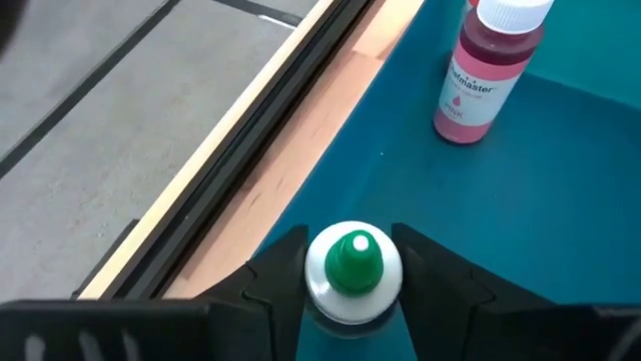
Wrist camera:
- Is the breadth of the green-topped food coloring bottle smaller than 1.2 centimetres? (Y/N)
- N.
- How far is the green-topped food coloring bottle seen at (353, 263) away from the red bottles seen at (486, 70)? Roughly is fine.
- 13 centimetres.
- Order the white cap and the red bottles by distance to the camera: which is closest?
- The white cap.
